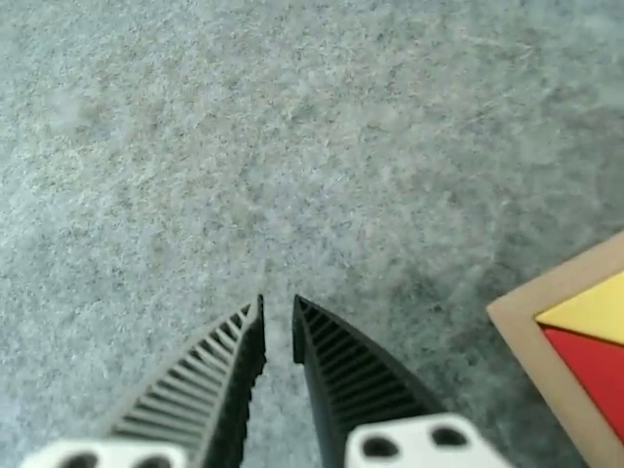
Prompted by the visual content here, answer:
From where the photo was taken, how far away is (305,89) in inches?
7.00

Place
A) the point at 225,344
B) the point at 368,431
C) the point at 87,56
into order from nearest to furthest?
1. the point at 368,431
2. the point at 225,344
3. the point at 87,56

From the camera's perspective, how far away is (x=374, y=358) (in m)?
0.098

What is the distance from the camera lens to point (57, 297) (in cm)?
18.5

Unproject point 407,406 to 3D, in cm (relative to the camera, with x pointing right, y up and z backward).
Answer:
(1.9, -3.3, -8.4)

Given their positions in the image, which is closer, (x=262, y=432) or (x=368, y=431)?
(x=368, y=431)

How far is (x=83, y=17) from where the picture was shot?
0.718 ft

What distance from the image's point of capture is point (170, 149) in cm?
18.7

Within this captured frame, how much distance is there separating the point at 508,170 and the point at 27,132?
0.209m

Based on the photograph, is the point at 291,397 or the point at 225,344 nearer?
the point at 225,344

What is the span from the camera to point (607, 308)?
0.381ft

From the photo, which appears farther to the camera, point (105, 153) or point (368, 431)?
point (105, 153)

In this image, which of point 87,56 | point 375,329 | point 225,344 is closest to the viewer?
point 225,344

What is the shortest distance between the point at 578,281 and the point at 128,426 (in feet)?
0.376

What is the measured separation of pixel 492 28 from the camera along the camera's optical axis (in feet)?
0.529

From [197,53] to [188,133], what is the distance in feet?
0.126

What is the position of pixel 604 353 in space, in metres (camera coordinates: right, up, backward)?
(0.077, -0.031, -0.113)

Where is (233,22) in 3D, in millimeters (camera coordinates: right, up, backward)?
(-31, 92, -195)

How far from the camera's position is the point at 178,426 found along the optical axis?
80mm

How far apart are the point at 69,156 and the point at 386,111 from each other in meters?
0.141

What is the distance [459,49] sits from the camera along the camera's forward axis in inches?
6.43

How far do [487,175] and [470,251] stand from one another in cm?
2.7
